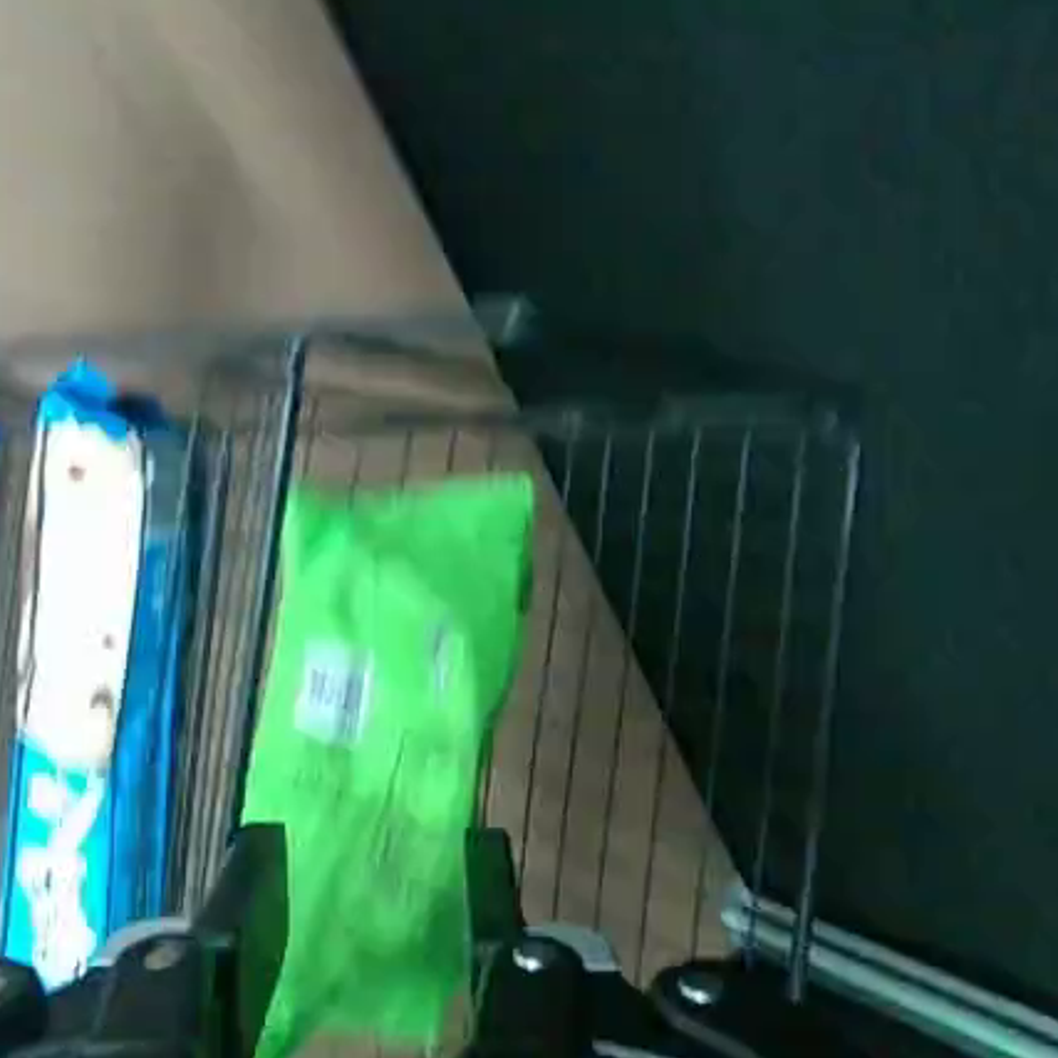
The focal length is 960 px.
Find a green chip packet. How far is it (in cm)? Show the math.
Pixel: (387, 806)
Edges: (335, 1031), (416, 484)
Apparent size = √((416 − 335)² + (1031 − 484)²) = 553 px
Real size ≈ 10.8 cm
Depth = focal length × real size / apparent size = 960 × 10.8 / 553 = 18.7 cm
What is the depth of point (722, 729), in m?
0.84
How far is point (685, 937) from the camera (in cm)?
90.1
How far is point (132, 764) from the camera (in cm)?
34.4
